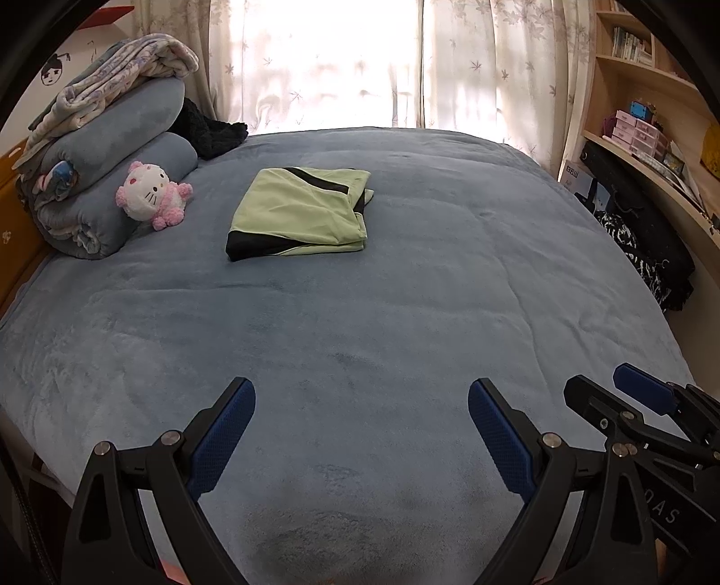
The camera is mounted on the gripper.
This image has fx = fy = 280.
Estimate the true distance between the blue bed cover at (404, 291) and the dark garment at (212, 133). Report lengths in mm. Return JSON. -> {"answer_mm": 1139}
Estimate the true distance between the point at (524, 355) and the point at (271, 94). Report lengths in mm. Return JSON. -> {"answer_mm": 1438}
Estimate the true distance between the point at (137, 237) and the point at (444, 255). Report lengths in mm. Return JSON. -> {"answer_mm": 787}
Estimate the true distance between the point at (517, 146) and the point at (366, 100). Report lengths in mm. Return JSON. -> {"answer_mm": 772}
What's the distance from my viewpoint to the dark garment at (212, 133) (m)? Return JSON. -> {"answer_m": 0.921}
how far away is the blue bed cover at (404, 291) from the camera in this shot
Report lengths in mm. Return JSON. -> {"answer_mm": 420}
